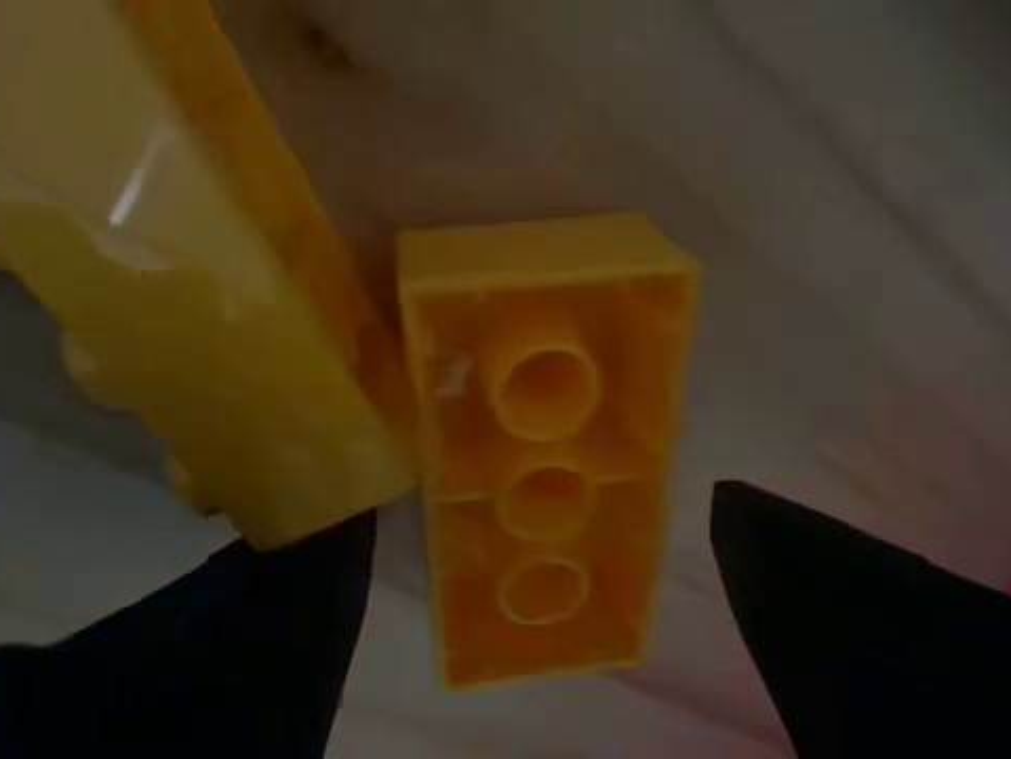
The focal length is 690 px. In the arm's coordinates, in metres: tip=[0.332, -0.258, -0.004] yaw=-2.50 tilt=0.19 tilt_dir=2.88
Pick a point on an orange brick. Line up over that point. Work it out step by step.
Orange brick: at (542, 454)
Going straight down, the gripper lands at: (550, 498)
Error right in the image ≈ -0.006 m
Error up in the image ≈ 0.023 m
Image right, in the arm's axes = (cos(yaw), sin(yaw)) = (cos(-2.50), sin(-2.50)) = (-0.801, -0.598)
Image up, in the arm's axes = (-sin(yaw), cos(yaw)) = (0.598, -0.801)
Move = error right × image right + error up × image up = -0.006 × (-0.801, -0.598) + 0.023 × (0.598, -0.801) = (0.019, -0.015) m
New position = tip + move = (0.332, -0.258) + (0.019, -0.015) = (0.351, -0.273) m
Length of the move = √(0.019² + (-0.015)²) = 0.024 m
Lined up to begin with (within 0.02 m)? 0.024 ≥ 0.02, so no
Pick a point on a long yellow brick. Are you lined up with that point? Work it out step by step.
Long yellow brick: at (226, 317)
Going straight down, the gripper lands at: (550, 498)
Error right in the image ≈ -0.036 m
Error up in the image ≈ 0.046 m
Image right, in the arm's axes = (cos(yaw), sin(yaw)) = (cos(-2.50), sin(-2.50)) = (-0.801, -0.598)
Image up, in the arm's axes = (-sin(yaw), cos(yaw)) = (0.598, -0.801)
Move = error right × image right + error up × image up = -0.036 × (-0.801, -0.598) + 0.046 × (0.598, -0.801) = (0.056, -0.015) m
New position = tip + move = (0.332, -0.258) + (0.056, -0.015) = (0.388, -0.273) m
Length of the move = √(0.056² + (-0.015)²) = 0.058 m
Lined up (within 0.02 m)? 0.058 ≥ 0.02, so no
